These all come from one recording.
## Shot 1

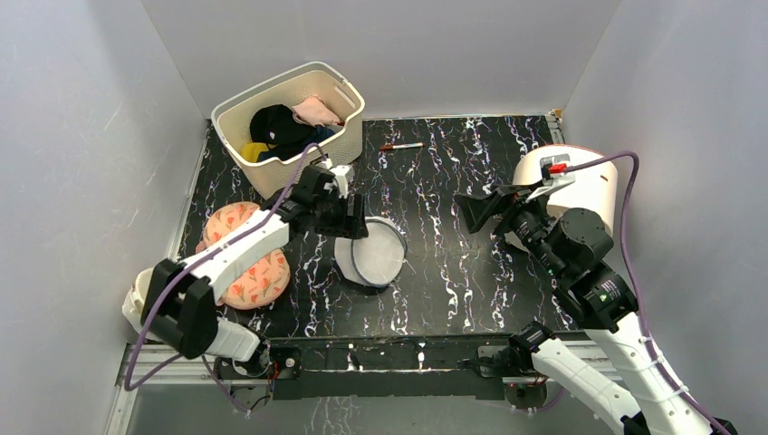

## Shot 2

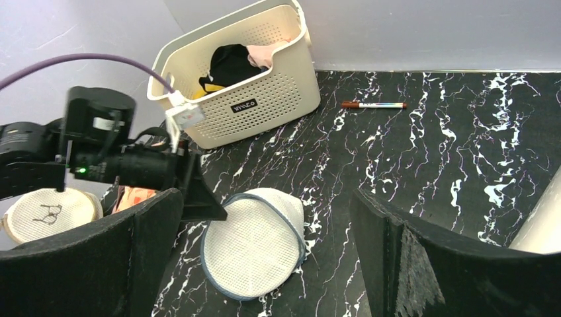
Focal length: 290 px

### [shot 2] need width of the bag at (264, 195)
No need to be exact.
About 17cm across.

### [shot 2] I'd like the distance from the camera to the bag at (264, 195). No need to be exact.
The camera is 47cm from the bag at (264, 195).

